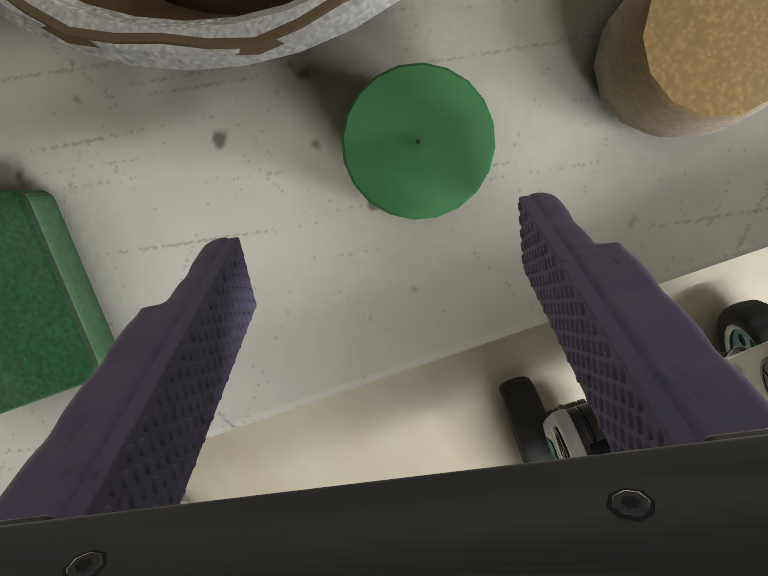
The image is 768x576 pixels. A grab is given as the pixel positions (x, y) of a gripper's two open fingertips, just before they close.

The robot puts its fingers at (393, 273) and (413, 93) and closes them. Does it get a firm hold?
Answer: No

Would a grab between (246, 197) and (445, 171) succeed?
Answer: No

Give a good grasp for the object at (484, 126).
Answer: [[321, 136], [511, 157]]

